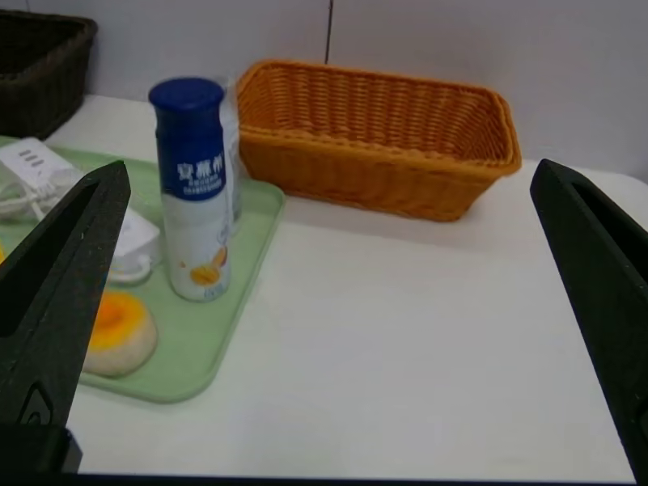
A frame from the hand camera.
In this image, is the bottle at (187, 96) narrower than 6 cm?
yes

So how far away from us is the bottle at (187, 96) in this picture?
around 13.0 in

